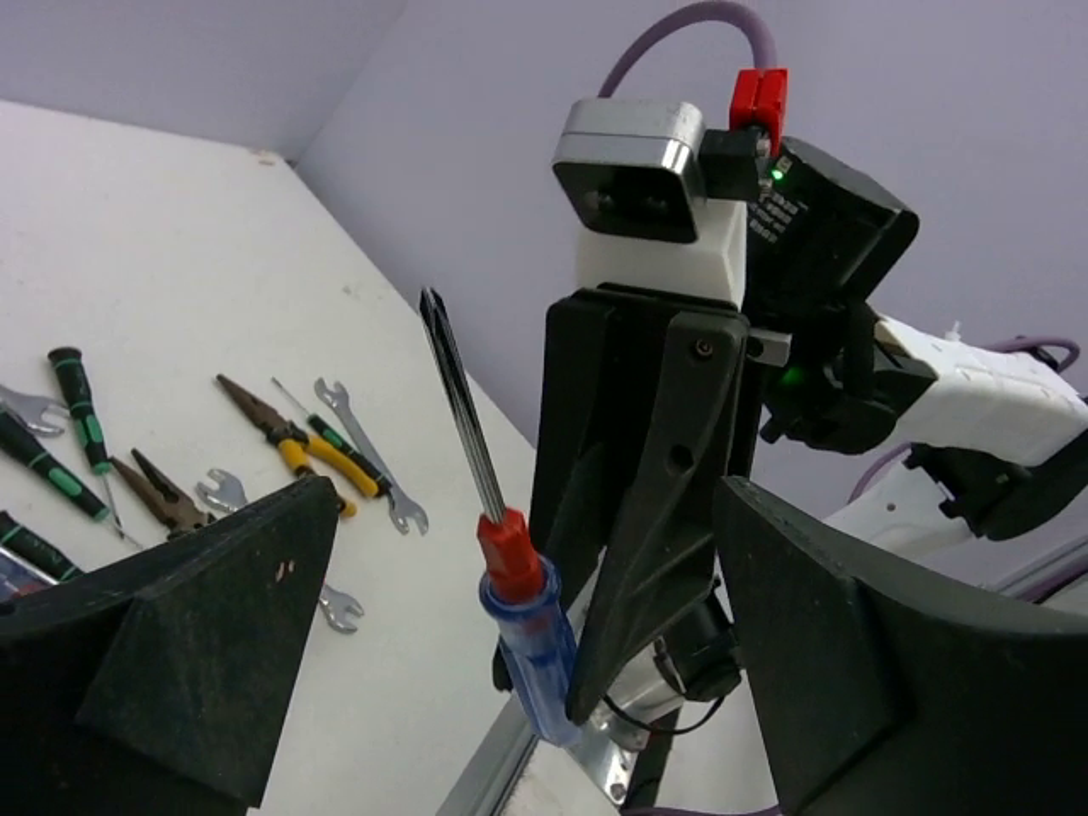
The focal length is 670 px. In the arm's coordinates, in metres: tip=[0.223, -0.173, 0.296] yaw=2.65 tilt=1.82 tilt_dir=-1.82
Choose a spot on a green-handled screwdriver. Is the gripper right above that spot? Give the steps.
Green-handled screwdriver: at (65, 357)
Where the gripper would land: (511, 500)
Gap right in the picture ≈ -0.164 m
Gap up in the picture ≈ 0.279 m
Picture right, in the arm's axes = (cos(yaw), sin(yaw)) = (cos(2.65), sin(2.65)) = (-0.882, 0.472)
Picture up, in the arm's axes = (-sin(yaw), cos(yaw)) = (-0.472, -0.882)
Move = gap right × picture right + gap up × picture up = -0.164 × (-0.882, 0.472) + 0.279 × (-0.472, -0.882) = (0.013, -0.323) m
Target = tip + move = (0.223, -0.173) + (0.013, -0.323) = (0.236, -0.496) m
Length of the move = √(0.013² + (-0.323)²) = 0.323 m
Lined up (within 0.02 m)? 0.323 ≥ 0.02, so no
